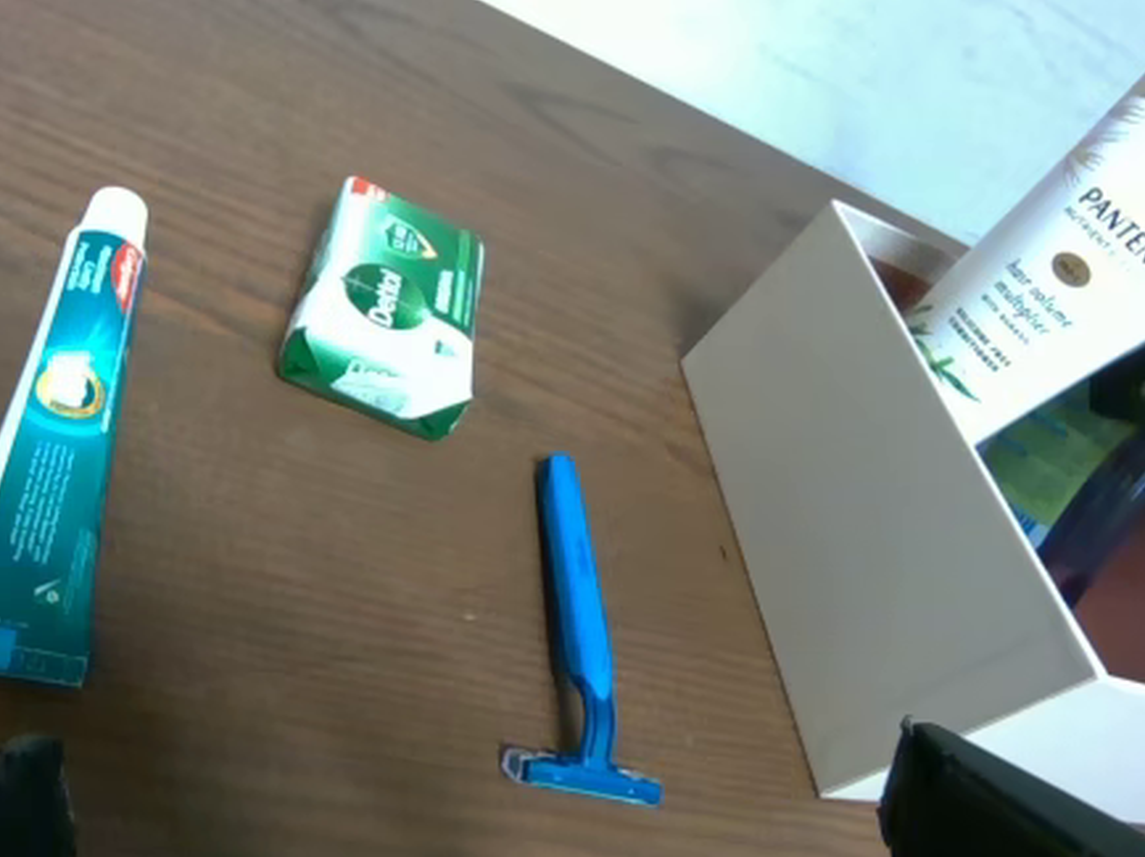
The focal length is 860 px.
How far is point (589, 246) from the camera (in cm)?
40.4
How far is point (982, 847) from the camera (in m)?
0.078
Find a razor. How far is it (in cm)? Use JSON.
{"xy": [579, 773], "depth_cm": 21.7}
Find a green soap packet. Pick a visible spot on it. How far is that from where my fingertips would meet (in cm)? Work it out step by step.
Where the fingertips would meet: at (452, 777), depth ≈ 9.5 cm
Green soap packet: at (381, 336), depth ≈ 25.5 cm
Forward = object depth - fingertip depth = 25.5 - 9.5 = 16.0 cm
Right of the fingertips ≈ -2.3 cm
Down from the fingertips ≈ -7.5 cm
Straight-line distance = √(forward² + right² + down²) = √(16.0² + (-2.3)² + (-7.5)²) = 17.8 cm
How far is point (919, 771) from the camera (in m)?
0.089
